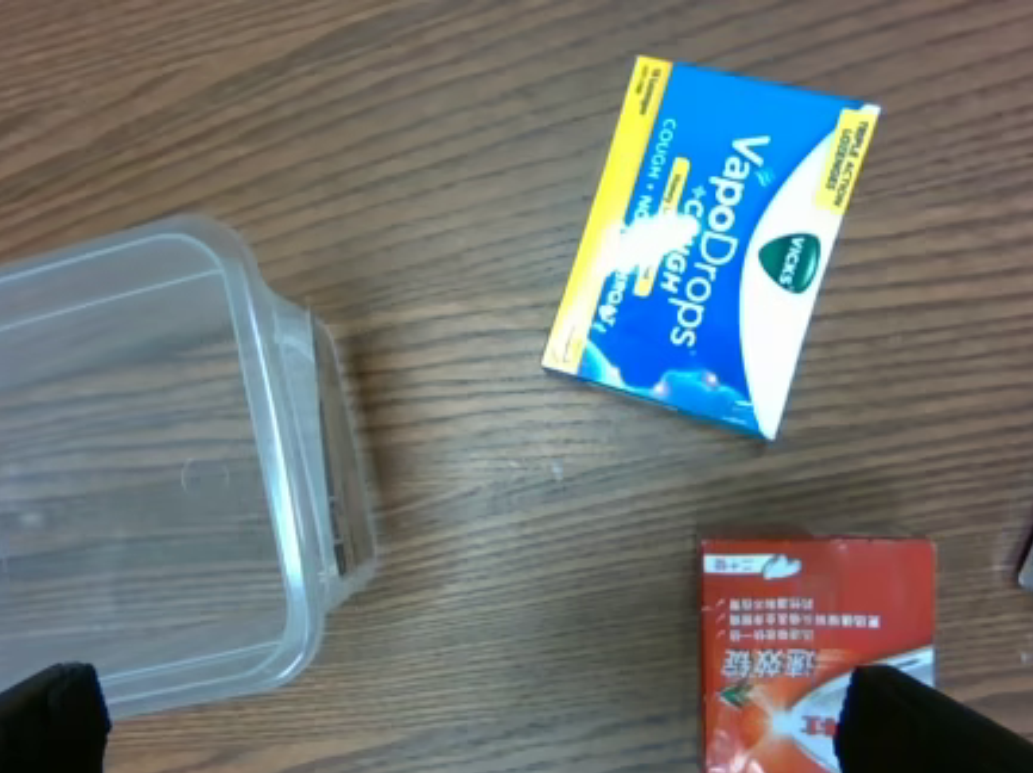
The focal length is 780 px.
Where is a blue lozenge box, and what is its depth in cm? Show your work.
Position in the image: (735, 158)
Endpoints: (657, 401), (759, 83)
Size in the image = √((759 − 657)² + (401 − 83)²) = 334 px
Physical size ≈ 11.1 cm
Depth = focal length × physical size ÷ size in the image = 780 × 11.1 ÷ 334 = 25.9 cm
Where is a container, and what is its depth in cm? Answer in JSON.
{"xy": [34, 475], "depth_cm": 33.5}
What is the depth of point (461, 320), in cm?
30.1
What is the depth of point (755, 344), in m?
0.253
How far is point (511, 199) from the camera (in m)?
0.299
